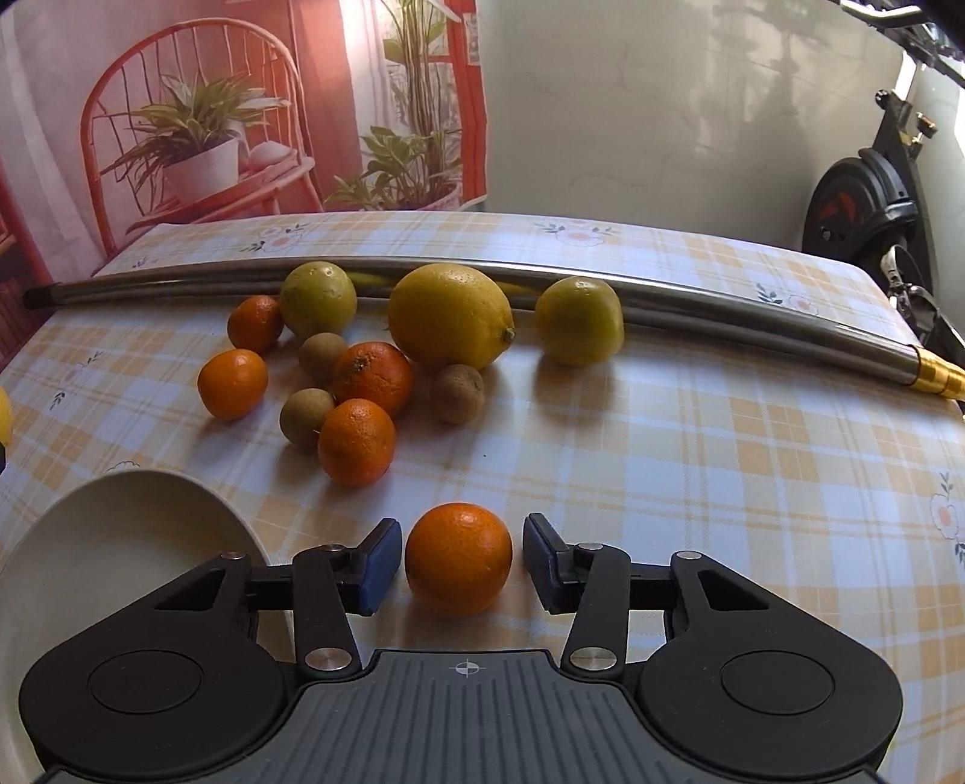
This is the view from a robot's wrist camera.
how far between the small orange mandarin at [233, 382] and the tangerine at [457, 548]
0.16 m.
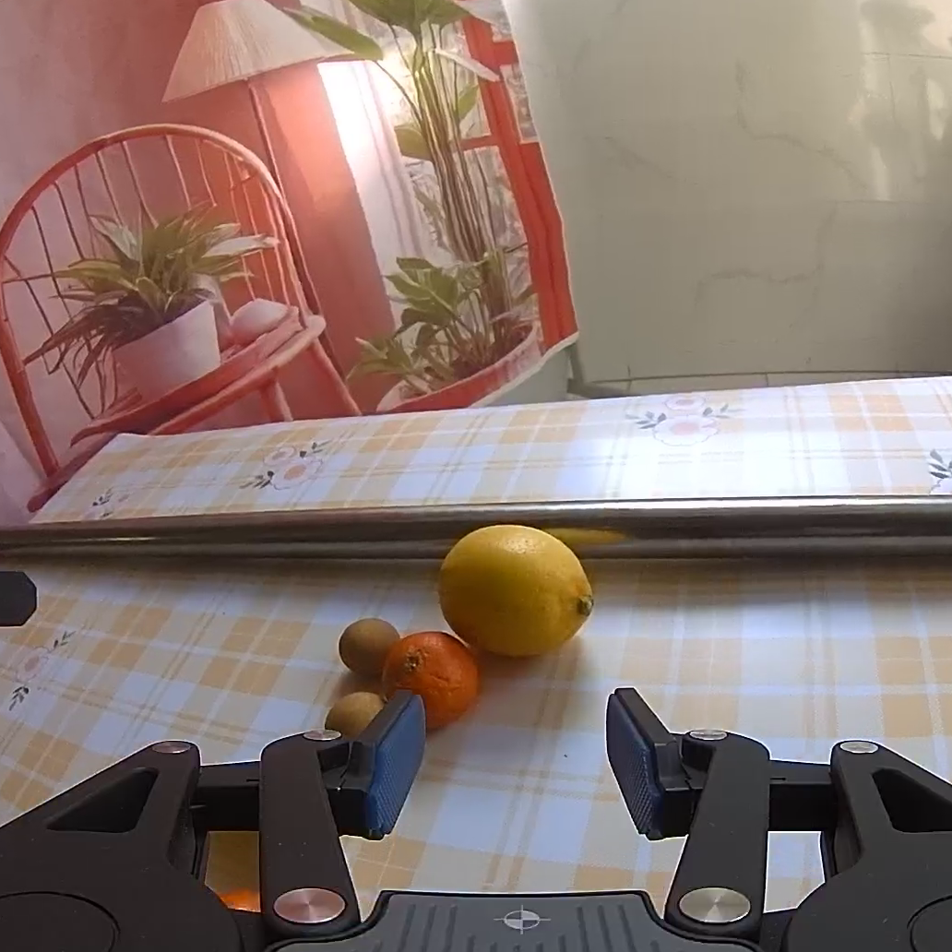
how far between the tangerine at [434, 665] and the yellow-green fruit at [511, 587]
0.04 m.
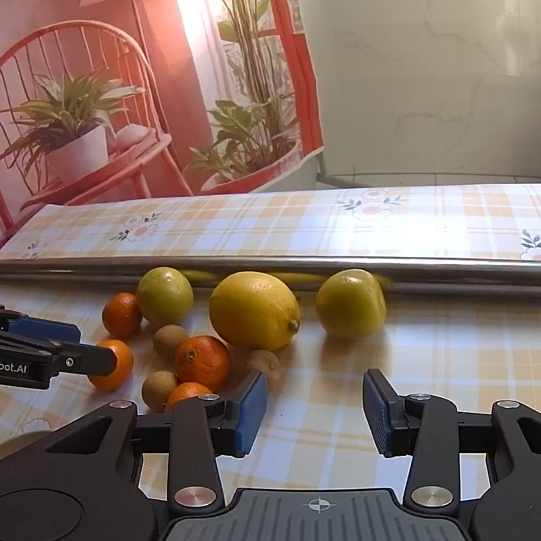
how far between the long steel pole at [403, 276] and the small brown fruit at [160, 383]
0.18 m.
